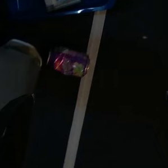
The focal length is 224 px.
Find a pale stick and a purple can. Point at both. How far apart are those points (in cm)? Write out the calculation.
Pale stick: pixel (81, 112), depth ≈ 63.9 cm
Purple can: pixel (68, 62), depth ≈ 56.2 cm
Gap across the image ≈ 15.0 cm
Depth gap = 63.9 − 56.2 = 7.7 cm
Straight-line distance = √(gap across the image² + depth gap²) = √(15.0² + 7.7²) = 16.9 cm
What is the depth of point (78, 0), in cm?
56.1
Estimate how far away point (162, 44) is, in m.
0.624
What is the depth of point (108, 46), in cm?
61.4
